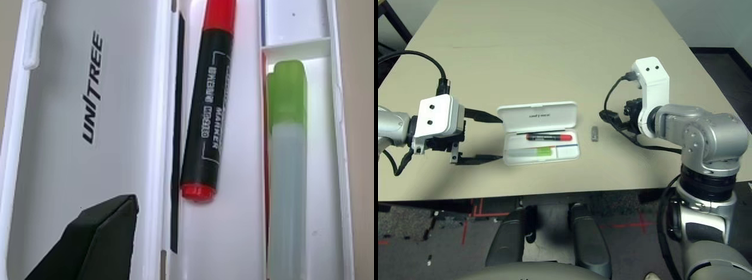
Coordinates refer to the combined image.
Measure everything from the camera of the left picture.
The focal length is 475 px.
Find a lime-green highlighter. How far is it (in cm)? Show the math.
Position in the image: (285, 166)
Endpoints: (269, 179), (306, 179)
Size in pixels = 306 − 269 = 37 px
Physical size ≈ 1.7 cm
Depth = focal length × physical size ÷ size in pixels = 475 × 1.7 ÷ 37 = 21.8 cm
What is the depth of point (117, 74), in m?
0.223
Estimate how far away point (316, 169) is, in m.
0.227
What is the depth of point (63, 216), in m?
0.182
